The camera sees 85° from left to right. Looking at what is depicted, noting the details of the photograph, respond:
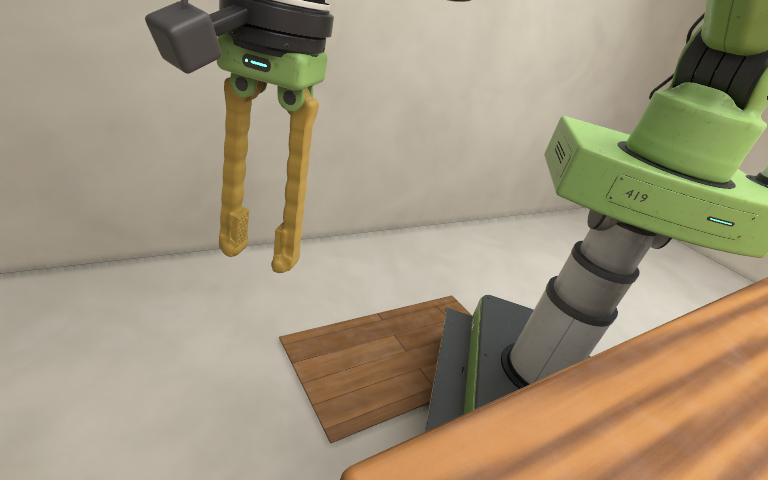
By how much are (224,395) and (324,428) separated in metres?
0.29

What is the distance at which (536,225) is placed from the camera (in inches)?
102.00

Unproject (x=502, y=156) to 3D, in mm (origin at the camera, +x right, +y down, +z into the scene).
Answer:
(647, -456, 2278)

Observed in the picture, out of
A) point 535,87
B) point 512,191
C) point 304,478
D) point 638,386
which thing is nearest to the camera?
point 638,386

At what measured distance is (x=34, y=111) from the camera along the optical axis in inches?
45.49

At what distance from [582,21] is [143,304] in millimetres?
2275

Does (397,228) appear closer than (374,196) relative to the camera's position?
No

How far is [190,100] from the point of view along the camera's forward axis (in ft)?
4.40

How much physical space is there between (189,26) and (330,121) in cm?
148.4

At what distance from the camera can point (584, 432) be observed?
0.35 metres

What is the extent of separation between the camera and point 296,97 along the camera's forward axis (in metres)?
0.28

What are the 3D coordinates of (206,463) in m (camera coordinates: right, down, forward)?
(-0.414, 0.522, 0.974)

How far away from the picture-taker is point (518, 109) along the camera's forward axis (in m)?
2.14

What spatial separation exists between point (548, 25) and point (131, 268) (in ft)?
6.72

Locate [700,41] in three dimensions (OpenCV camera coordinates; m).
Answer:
(0.508, -0.319, 0.670)

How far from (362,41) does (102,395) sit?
1372 millimetres

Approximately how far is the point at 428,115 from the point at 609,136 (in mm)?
1098

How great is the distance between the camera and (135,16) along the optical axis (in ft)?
3.80

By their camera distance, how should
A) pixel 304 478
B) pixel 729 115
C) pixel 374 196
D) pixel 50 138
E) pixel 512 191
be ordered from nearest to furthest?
pixel 729 115 < pixel 304 478 < pixel 50 138 < pixel 374 196 < pixel 512 191

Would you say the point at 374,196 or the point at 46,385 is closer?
the point at 46,385

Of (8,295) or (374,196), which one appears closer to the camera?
(8,295)

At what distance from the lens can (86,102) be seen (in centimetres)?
120.5

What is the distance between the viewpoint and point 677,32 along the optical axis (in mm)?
2490
